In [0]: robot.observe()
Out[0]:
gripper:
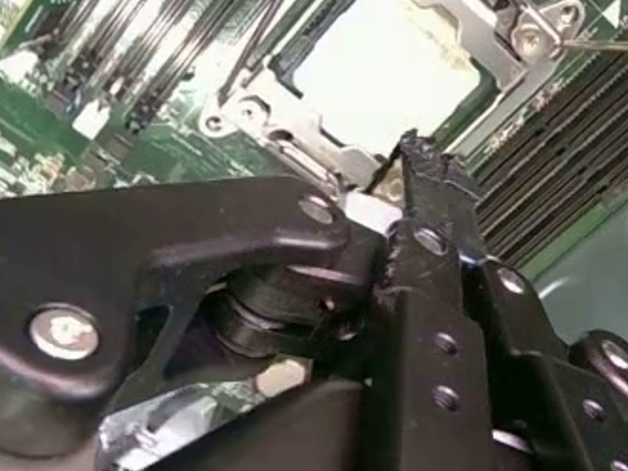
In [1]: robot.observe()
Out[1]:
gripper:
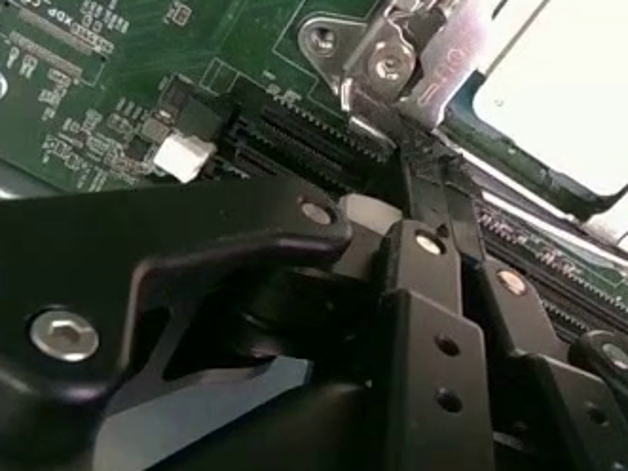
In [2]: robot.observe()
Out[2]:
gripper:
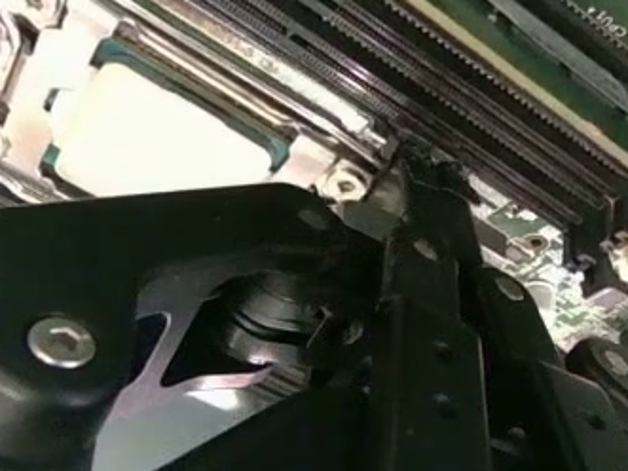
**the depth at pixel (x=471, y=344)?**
9.4 cm

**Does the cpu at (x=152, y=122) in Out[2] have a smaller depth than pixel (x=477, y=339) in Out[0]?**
no

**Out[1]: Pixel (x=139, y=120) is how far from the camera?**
15.9 cm

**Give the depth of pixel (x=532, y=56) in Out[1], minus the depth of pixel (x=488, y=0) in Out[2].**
3.3 cm

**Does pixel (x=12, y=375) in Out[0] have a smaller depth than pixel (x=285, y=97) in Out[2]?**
yes

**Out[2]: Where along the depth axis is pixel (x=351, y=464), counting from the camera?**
7.6 cm

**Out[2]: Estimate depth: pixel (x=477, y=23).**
9.6 cm

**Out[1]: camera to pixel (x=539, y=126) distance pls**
14.3 cm

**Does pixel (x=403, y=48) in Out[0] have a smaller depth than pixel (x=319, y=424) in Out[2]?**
no

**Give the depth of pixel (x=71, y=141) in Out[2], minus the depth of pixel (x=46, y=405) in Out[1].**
9.9 cm

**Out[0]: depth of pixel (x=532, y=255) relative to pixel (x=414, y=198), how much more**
11.2 cm

